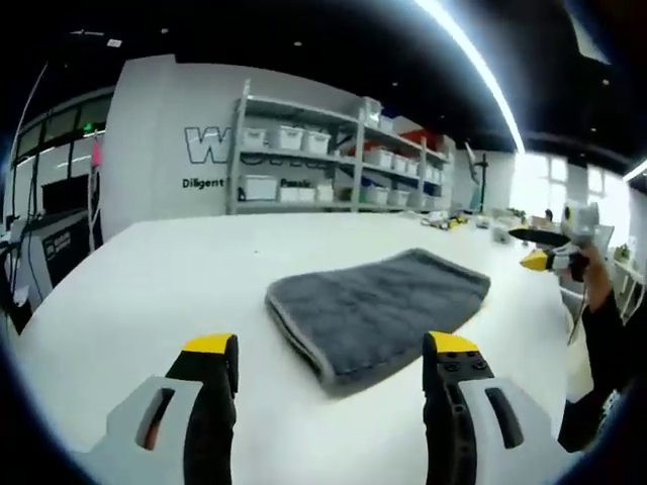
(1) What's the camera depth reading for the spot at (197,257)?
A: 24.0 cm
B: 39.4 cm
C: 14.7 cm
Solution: B: 39.4 cm
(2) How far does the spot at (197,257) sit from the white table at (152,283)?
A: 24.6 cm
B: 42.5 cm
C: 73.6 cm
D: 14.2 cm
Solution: D: 14.2 cm
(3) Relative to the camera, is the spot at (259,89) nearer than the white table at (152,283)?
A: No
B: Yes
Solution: A: No
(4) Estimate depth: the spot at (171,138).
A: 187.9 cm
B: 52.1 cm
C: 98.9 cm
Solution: A: 187.9 cm
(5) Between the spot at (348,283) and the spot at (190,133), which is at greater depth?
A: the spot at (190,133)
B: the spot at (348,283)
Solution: A: the spot at (190,133)
